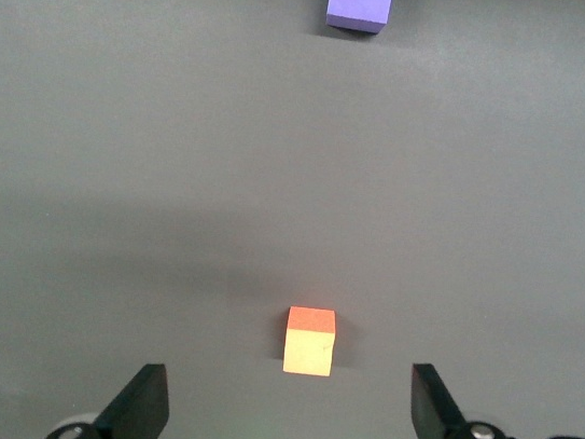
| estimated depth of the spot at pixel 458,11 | 46.4 cm |
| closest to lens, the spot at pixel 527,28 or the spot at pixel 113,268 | The spot at pixel 527,28 |
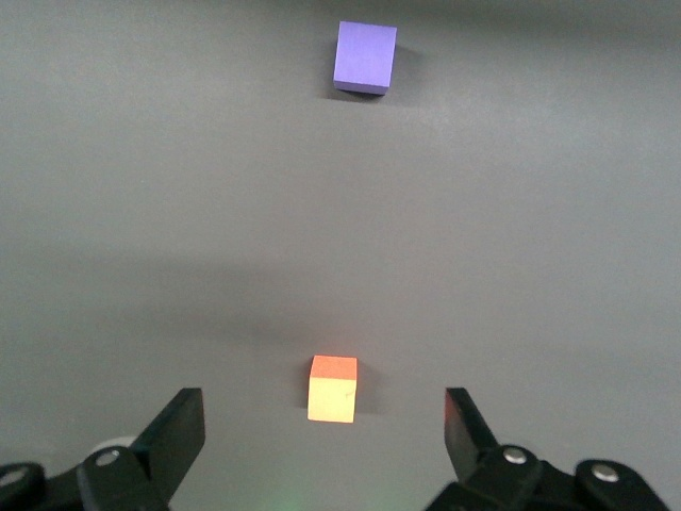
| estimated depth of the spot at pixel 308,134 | 51.4 cm |
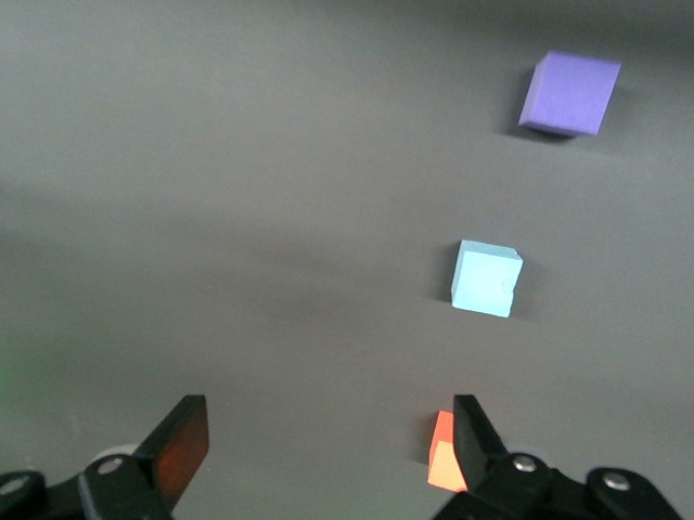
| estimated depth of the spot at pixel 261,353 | 57.3 cm |
